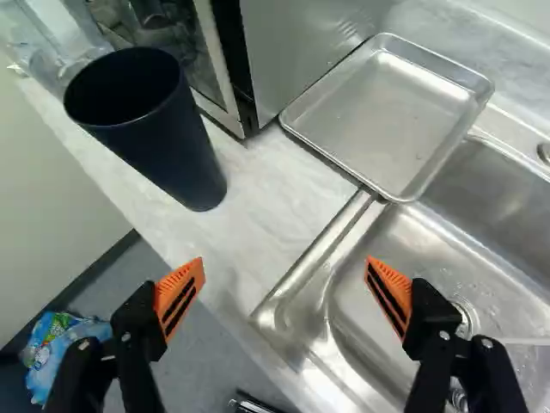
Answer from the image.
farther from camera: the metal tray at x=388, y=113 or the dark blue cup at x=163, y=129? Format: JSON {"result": "metal tray"}
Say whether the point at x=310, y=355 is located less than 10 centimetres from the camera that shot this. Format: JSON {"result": false}
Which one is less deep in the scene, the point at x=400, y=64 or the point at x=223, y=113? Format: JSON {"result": "point at x=223, y=113"}
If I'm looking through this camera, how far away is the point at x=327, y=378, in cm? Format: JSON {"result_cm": 21.9}
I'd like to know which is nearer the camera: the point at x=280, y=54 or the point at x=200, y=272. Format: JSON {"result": "point at x=200, y=272"}
